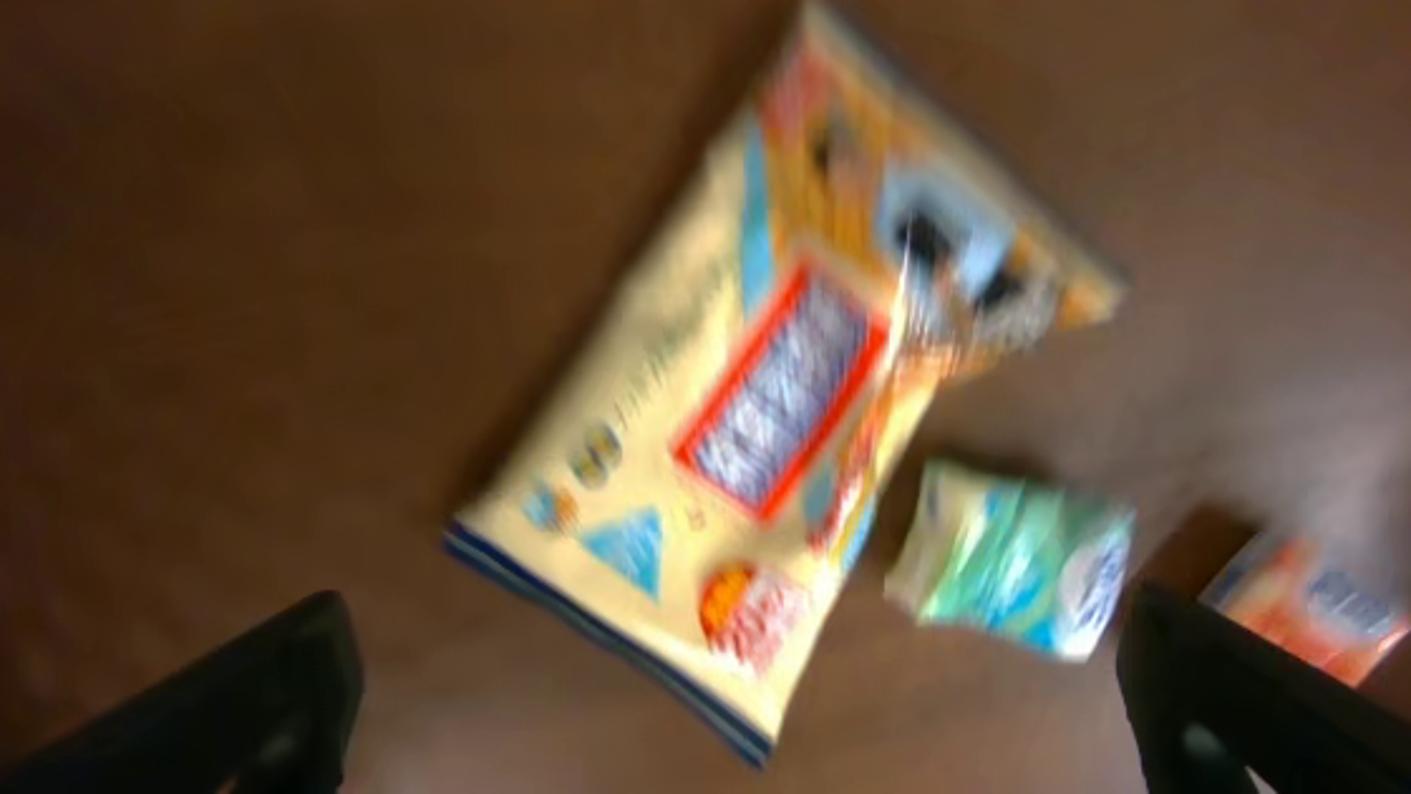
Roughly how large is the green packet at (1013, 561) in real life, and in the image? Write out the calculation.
Physical size ~ 7.6 cm
Opposite edges: (908, 535), (1118, 588)
Size in the image = sqrt((1118 - 908)**2 + (588 - 535)**2) = 217 px
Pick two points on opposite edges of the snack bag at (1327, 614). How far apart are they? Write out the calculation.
Physical size ~ 6.8 cm
Opposite edges: (1236, 559), (1389, 651)
Size in the image = sqrt((1389 - 1236)**2 + (651 - 559)**2) = 179 px
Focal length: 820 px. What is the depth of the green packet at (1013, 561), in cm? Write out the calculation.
Distance from the camera = focal length * physical size / size in the image = 820 * 7.6 / 217 = 28.7 cm
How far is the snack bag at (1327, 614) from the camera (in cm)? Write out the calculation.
Distance from the camera = focal length * physical size / size in the image = 820 * 6.8 / 179 = 31.2 cm
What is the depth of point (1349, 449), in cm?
31.3
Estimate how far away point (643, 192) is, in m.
0.300
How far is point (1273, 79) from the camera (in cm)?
29.9
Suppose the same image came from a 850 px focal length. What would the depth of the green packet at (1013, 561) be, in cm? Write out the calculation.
Distance from the camera = focal length * physical size / size in the image = 850 * 7.6 / 217 = 29.8 cm
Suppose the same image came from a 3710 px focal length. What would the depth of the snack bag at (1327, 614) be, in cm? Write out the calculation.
Distance from the camera = focal length * physical size / size in the image = 3710 * 6.8 / 179 = 140.9 cm
